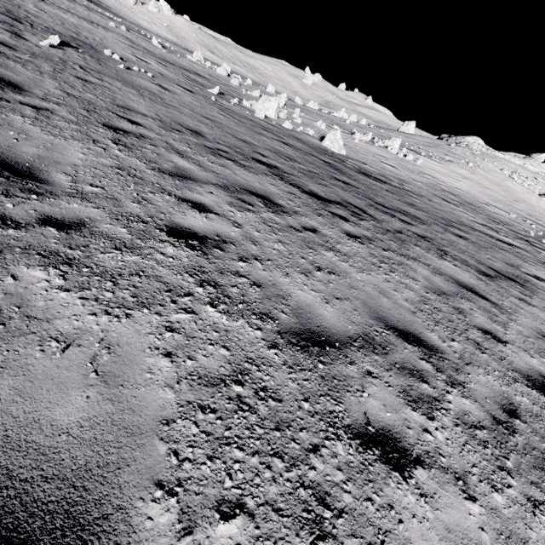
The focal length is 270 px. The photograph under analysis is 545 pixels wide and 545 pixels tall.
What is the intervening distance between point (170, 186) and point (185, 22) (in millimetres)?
95137

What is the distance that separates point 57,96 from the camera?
6164mm

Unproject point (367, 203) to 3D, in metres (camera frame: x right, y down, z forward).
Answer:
(3.44, -2.48, 9.87)

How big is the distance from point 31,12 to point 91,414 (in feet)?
75.0

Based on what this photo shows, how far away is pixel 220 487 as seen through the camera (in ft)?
5.56

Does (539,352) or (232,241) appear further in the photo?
(539,352)

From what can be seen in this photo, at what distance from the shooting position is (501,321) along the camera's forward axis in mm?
5797

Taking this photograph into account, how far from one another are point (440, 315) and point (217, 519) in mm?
4724

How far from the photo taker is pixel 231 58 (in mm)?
74000

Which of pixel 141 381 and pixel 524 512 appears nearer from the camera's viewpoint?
pixel 141 381

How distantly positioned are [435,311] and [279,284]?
3158mm

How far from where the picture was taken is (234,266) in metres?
3.62

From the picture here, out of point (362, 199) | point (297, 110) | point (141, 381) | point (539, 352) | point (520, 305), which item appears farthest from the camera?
point (297, 110)

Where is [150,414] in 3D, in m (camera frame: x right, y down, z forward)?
(-0.84, 0.97, 1.86)

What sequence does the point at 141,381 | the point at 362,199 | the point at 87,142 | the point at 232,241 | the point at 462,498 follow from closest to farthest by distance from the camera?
the point at 141,381, the point at 462,498, the point at 232,241, the point at 87,142, the point at 362,199

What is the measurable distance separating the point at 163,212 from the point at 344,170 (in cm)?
1201

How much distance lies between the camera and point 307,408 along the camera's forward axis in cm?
236

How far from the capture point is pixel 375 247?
6.42 m

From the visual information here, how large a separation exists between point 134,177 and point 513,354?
23.5 ft

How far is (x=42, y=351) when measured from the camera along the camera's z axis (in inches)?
75.3

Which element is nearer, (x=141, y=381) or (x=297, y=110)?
(x=141, y=381)

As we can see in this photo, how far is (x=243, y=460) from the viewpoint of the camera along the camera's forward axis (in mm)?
1858

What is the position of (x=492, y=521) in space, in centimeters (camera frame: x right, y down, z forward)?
(177, 201, 220)
